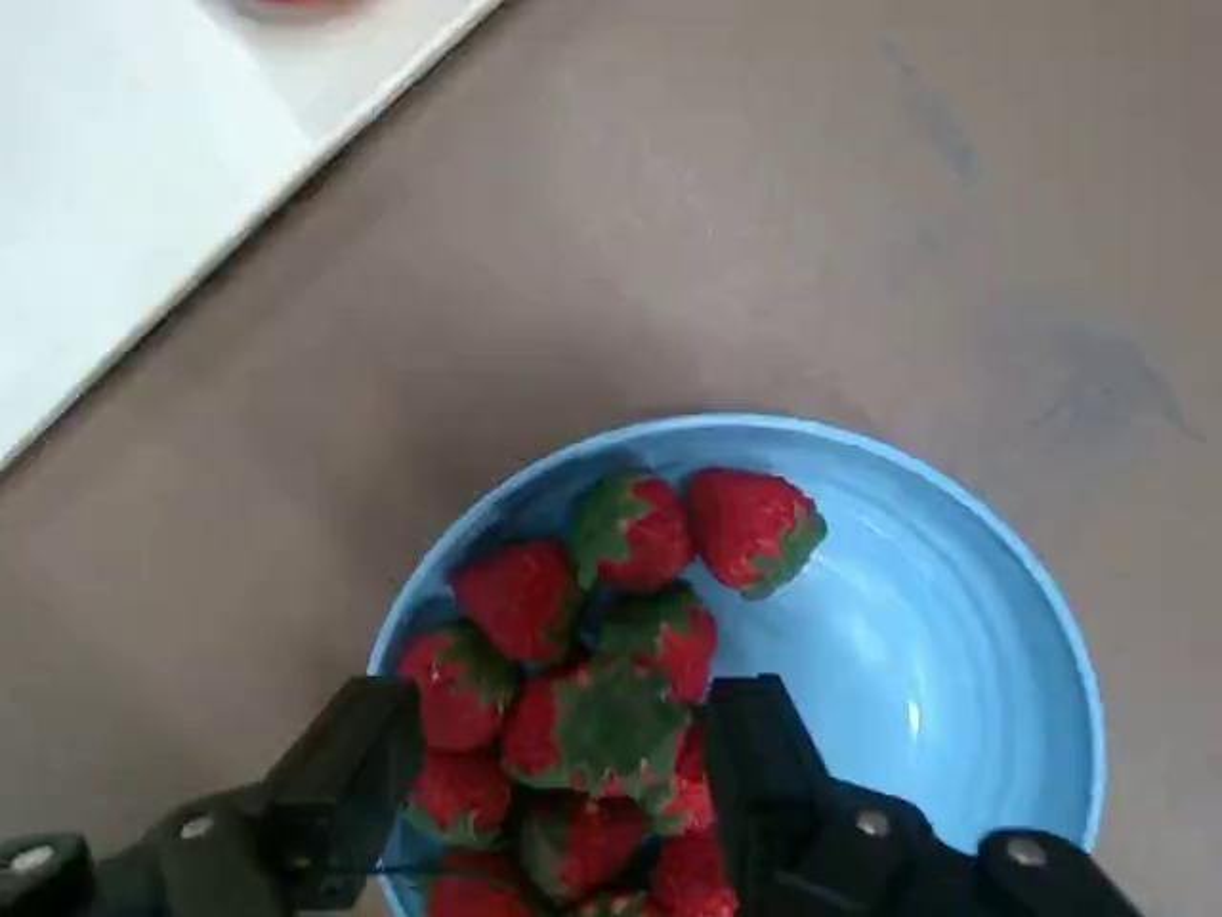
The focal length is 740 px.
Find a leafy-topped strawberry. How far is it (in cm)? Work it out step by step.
Location: (631, 543)
Opposite edges: (612, 473), (643, 592)
Size in the image = sqrt((643 - 612)^2 + (592 - 473)^2) = 123 px
Actual size: about 3.0 cm
Distance = focal length * actual size / size in the image = 740 * 3.0 / 123 = 18.0 cm
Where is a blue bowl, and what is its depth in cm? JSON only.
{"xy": [927, 650], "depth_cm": 21.0}
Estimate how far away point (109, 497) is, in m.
0.215
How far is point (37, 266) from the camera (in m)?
0.203
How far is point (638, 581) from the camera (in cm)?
18.1
